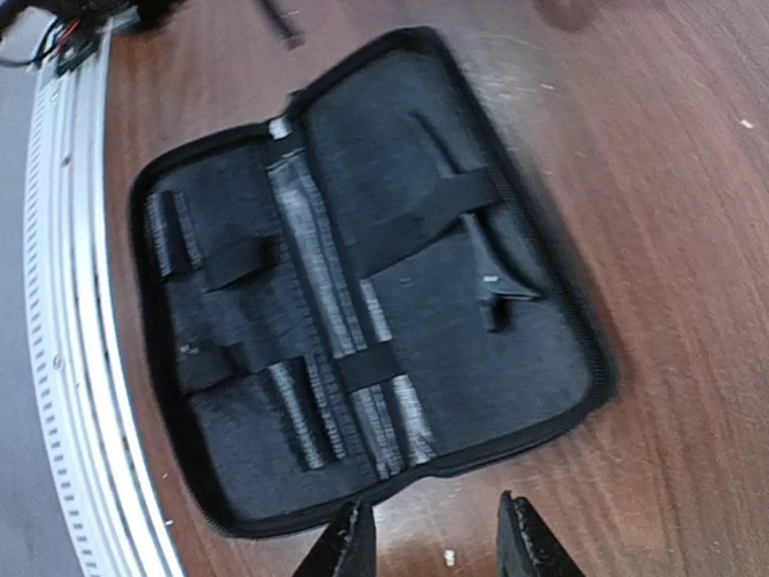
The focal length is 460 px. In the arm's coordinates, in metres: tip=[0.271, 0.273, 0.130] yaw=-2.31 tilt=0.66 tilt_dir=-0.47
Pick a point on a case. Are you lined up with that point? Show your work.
Case: pixel (258, 357)
Where the gripper would land if lowered vertically: (483, 447)
Offset right in the picture ≈ -0.109 m
Offset up in the picture ≈ 0.040 m
Picture right, in the arm's axes = (cos(yaw), sin(yaw)) = (cos(-2.31), sin(-2.31)) = (-0.674, -0.739)
Picture up, in the arm's axes = (-sin(yaw), cos(yaw)) = (0.739, -0.674)
Move = offset right × picture right + offset up × picture up = -0.109 × (-0.674, -0.739) + 0.040 × (0.739, -0.674) = (0.103, 0.054) m
New position = tip + move = (0.271, 0.273) + (0.103, 0.054) = (0.374, 0.327) m
Length of the move = √(0.103² + 0.054²) = 0.116 m
Lined up (within 0.02 m)? 0.116 ≥ 0.02, so no
